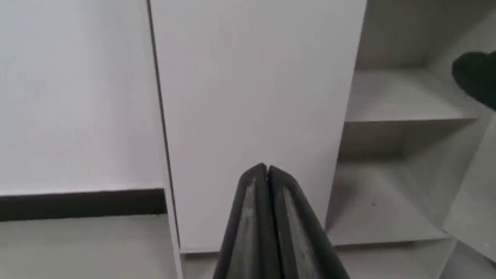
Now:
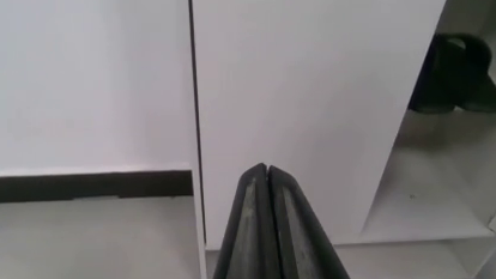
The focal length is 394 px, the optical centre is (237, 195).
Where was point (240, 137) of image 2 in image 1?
[198, 144]
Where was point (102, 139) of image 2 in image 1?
[89, 160]
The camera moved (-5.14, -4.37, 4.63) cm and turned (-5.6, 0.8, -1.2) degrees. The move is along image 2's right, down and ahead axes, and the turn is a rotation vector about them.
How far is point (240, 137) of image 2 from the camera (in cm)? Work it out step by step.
Same point in image 1: (198, 144)
Lens distortion: small
Without the rotation = (198, 144) rotated by (5.6, -0.8, 1.2) degrees = (193, 103)
Parallax in x = 193 - 240 = -47 px
Pixels from centre = 193 - 237 = -44 px
Depth = (focal length × move right - pixels from centre × move ahead) / parallax = (394 × (-5.14) - (-44) × 4.63) / (-47) = (-2025.16 - (-203.72)) / (-47) = -1821.44 / (-47) = 38.8 cm
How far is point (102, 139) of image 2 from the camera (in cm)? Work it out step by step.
Same point in image 1: (89, 160)
Lens distortion: small
Without the rotation = (89, 160) rotated by (5.6, -0.8, 1.2) degrees = (82, 117)
Parallax in y = 117 - 139 = -22 px
Pixels from centre = 117 - 195 = -78 px
Depth = (focal length × move down - pixels from centre × move ahead) / parallax = (394 × (-4.37) - (-78) × 4.63) / (-22) = (-1721.78 - (-361.14)) / (-22) = -1360.64 / (-22) = 61.8 cm
